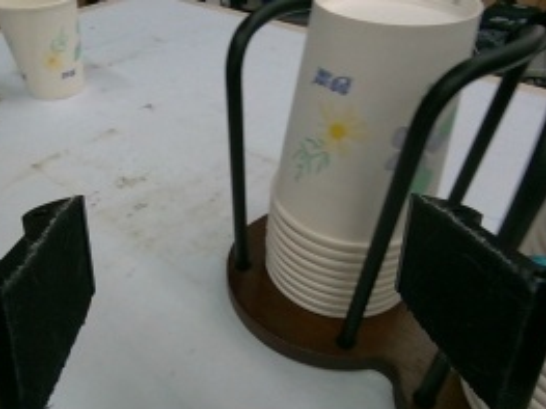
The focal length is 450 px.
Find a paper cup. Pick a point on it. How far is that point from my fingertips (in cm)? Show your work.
Where the fingertips would meet: at (244, 275), depth ≈ 11.2 cm
Paper cup: at (36, 21), depth ≈ 37.4 cm
Forward = object depth - fingertip depth = 37.4 - 11.2 = 26.2 cm
Right of the fingertips ≈ -15.3 cm
Down from the fingertips ≈ -19.5 cm
Total distance = √(forward² + right² + down²) = √(26.2² + (-15.3)² + (-19.5)²) = 36.1 cm
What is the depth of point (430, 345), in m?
0.195
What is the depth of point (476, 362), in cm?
8.1
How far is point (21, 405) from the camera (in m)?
0.075
